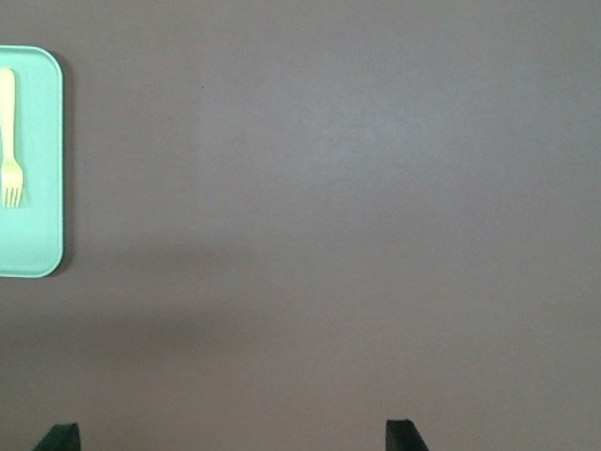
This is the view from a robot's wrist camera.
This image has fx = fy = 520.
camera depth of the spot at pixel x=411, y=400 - 64.4 centimetres.
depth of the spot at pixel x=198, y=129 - 60.1 centimetres.
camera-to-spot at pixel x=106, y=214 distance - 60.1 centimetres.
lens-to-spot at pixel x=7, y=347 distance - 60.5 centimetres.
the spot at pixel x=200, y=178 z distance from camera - 60.5 centimetres.
